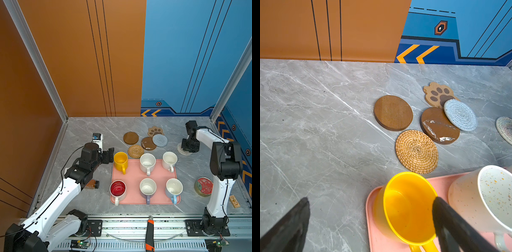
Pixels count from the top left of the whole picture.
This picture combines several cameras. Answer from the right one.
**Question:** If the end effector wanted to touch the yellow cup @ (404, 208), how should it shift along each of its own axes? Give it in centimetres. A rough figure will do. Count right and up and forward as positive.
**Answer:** 6, -16, 11

